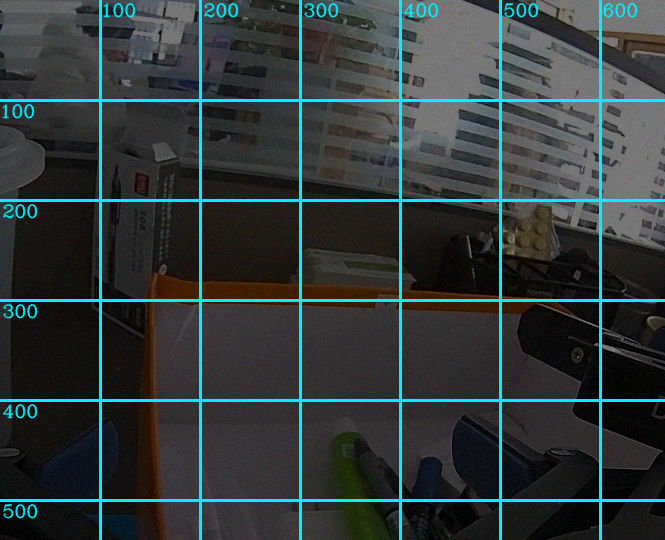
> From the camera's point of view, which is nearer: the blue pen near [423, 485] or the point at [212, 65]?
blue pen near [423, 485]
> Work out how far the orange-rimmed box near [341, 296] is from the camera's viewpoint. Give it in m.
0.303
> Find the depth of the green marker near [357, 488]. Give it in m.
0.265
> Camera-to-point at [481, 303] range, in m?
0.339
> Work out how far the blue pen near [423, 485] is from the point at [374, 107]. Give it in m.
0.321
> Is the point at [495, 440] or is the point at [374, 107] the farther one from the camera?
point at [374, 107]
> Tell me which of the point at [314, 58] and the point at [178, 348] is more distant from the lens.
point at [314, 58]
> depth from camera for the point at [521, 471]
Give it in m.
0.094
